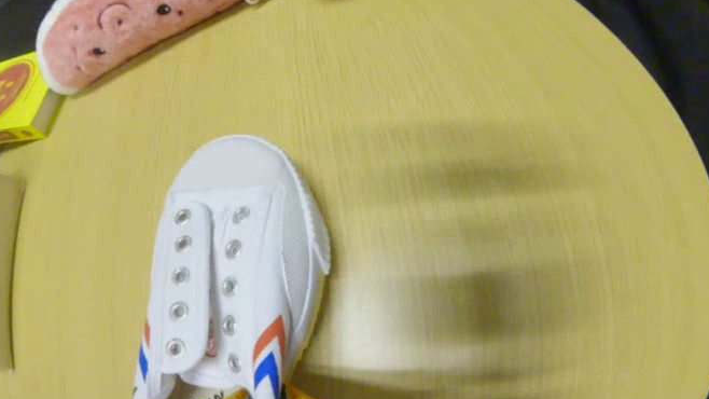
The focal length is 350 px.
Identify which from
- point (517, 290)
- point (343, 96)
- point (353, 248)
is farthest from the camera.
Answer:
point (343, 96)

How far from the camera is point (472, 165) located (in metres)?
0.192

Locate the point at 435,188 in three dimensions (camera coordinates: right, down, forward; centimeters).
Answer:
(4.6, -0.8, 19.0)

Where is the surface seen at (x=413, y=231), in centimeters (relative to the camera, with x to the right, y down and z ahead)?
(3.1, 1.8, 18.2)

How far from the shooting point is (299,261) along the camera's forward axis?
14.7 centimetres

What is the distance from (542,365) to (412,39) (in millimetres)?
263

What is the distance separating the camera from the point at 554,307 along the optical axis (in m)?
0.149

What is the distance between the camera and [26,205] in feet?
0.898

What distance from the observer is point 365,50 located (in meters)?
0.250

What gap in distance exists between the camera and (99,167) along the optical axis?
0.263 meters

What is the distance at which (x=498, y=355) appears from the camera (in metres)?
0.145

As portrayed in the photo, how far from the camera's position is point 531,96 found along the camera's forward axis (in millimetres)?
205

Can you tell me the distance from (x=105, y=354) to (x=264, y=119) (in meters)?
0.235

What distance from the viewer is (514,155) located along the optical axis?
0.621ft

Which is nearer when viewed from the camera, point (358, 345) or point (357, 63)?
point (358, 345)

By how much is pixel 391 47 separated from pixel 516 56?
0.099 metres

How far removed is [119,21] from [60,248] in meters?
0.274

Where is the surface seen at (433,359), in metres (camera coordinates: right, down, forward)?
(0.043, 0.087, 0.150)

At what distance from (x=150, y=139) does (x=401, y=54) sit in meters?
0.222

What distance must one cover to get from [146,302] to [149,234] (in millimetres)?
58

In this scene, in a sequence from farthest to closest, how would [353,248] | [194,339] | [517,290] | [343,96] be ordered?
[343,96] → [353,248] → [517,290] → [194,339]

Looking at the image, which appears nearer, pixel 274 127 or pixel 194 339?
pixel 194 339

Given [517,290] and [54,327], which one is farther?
[54,327]
